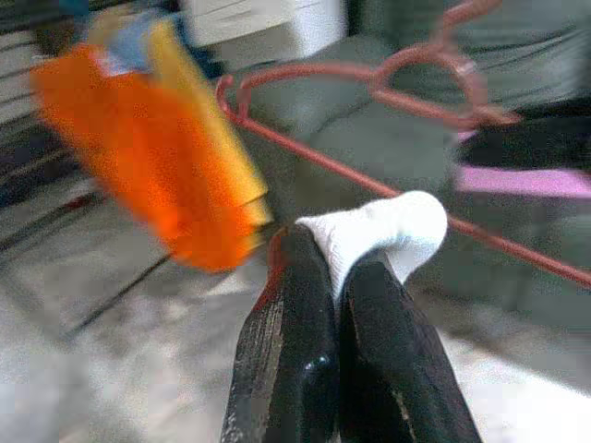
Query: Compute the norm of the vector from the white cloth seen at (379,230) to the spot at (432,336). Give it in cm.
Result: 2.6 cm
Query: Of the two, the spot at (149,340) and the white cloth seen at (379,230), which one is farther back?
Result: the spot at (149,340)
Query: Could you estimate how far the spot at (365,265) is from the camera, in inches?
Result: 2.9 in
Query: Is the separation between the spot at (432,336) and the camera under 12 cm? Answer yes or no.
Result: yes
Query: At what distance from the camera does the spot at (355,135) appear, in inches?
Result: 36.2 in
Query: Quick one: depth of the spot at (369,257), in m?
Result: 0.078 m
